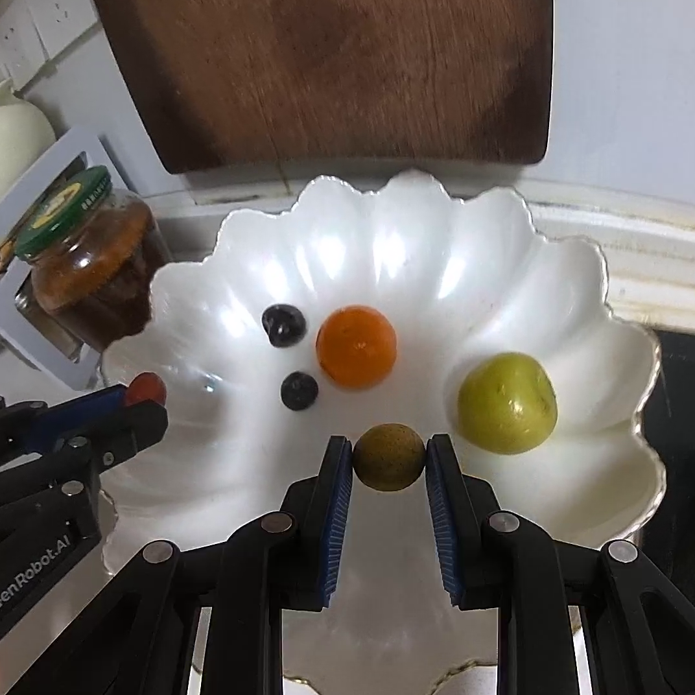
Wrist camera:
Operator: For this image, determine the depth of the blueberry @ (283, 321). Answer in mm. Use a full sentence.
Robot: The camera is separated from the blueberry @ (283, 321) by 240 millimeters.
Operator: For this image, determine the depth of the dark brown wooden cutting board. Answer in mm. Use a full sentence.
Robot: The camera is separated from the dark brown wooden cutting board by 154 millimeters.
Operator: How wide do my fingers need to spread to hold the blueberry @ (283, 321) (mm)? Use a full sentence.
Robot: The real-world width of the blueberry @ (283, 321) is close to 26 millimeters.
